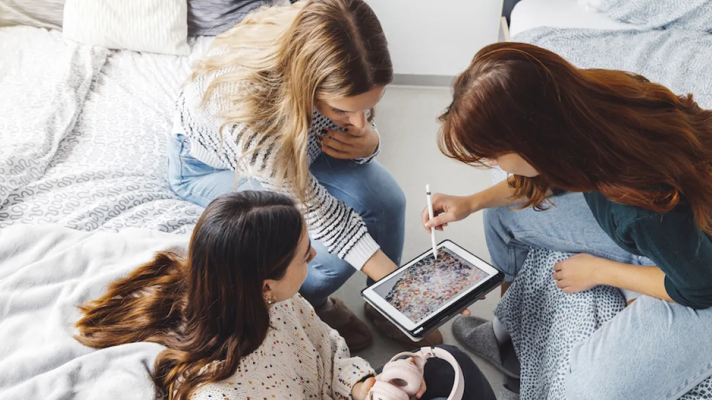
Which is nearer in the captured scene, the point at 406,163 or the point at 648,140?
the point at 648,140

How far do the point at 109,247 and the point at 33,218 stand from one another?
0.29 metres

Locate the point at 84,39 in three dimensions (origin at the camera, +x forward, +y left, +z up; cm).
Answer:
(206, 81, 48)

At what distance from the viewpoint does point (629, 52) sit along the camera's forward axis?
1986 millimetres

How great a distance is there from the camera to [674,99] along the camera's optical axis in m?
1.00

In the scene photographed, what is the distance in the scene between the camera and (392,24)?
8.71 ft

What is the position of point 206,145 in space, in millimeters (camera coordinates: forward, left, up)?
(1399, 310, 113)

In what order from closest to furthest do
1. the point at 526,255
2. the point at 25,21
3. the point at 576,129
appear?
1. the point at 576,129
2. the point at 526,255
3. the point at 25,21

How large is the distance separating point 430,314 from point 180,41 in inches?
51.3

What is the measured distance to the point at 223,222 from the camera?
947 mm

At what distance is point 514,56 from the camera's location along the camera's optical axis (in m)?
0.91

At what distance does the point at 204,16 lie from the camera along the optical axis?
2.13m

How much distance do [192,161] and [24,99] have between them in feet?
1.91

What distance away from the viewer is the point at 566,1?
2.39 m

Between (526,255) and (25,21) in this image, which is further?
(25,21)

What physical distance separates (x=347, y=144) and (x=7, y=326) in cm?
80

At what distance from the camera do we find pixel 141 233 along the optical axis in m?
1.25

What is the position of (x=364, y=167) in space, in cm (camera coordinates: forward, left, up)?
(164, -2, 8)

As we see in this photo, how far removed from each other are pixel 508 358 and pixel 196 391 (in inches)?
34.6

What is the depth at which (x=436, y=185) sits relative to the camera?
7.29 ft

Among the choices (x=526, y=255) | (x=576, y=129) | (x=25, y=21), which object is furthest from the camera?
(x=25, y=21)

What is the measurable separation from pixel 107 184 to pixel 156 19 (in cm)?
76

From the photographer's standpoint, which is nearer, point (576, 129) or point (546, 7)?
point (576, 129)
